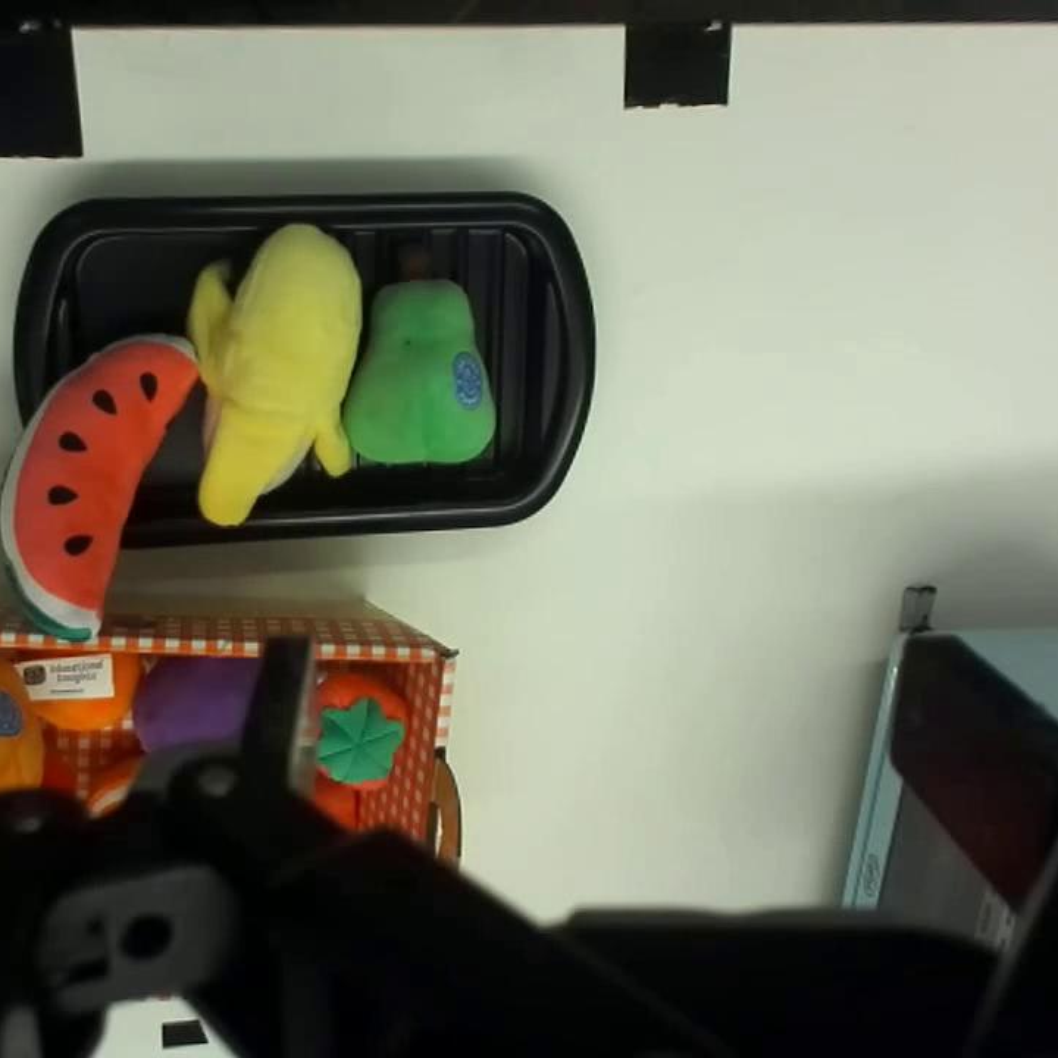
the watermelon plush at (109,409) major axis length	118 mm.
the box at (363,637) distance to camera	459 mm.
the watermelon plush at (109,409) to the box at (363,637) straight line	140 mm.
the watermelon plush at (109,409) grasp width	47 mm.
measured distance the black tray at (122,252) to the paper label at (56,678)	186 mm.
